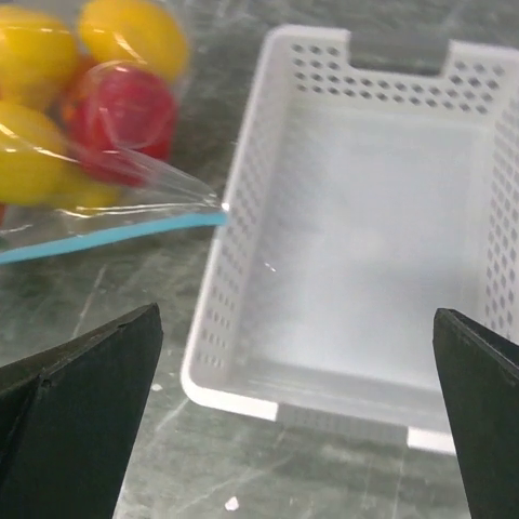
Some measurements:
1. Left of the end effector or right of it, where's the bag at column 60, row 184?
(1) left
(2) right
(1) left
2. Please tell me the depth of the bag at column 60, row 184 as seen from the camera.
(1) 35.2 centimeters
(2) 67.9 centimeters
(3) 18.3 centimeters
(1) 35.2 centimeters
